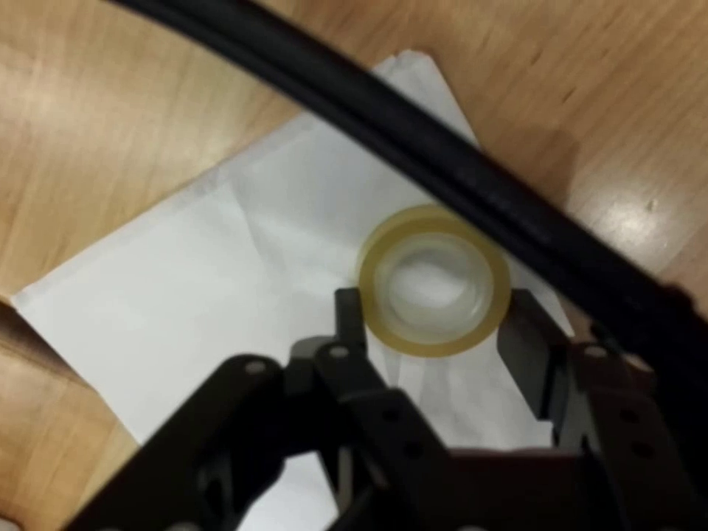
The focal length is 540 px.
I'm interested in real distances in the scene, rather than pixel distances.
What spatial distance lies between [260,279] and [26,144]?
0.285 feet

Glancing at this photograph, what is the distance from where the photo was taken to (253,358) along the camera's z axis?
0.117 meters

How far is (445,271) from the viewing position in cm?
17.3

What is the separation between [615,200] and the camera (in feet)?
0.531

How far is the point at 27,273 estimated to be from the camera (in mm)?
190

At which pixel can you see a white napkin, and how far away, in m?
[181,295], 0.188 m

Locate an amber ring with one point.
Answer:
(417, 223)

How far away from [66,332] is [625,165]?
0.196 metres

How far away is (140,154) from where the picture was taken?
170 mm

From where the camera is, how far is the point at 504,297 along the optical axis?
0.166 meters

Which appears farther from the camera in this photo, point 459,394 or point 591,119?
point 459,394

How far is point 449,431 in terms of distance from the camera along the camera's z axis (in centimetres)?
20.0

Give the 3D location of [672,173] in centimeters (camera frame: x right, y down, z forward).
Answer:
(9.1, -2.6, 15.7)

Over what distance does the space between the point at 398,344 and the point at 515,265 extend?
44mm

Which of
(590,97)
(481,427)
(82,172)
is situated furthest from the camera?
(481,427)

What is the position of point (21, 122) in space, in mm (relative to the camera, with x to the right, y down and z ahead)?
(-106, -46, 169)

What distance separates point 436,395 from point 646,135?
10.6cm

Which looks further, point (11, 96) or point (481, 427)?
point (481, 427)

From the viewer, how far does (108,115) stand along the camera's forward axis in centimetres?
16.6
